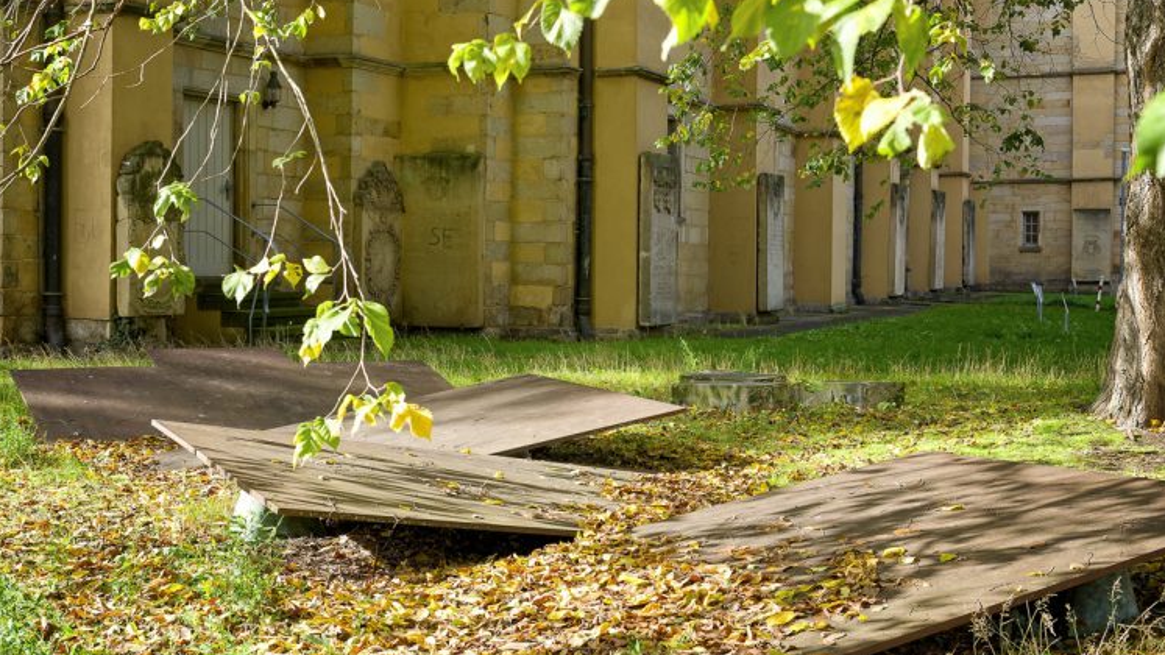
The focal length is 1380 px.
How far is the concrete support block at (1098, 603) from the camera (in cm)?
504.3
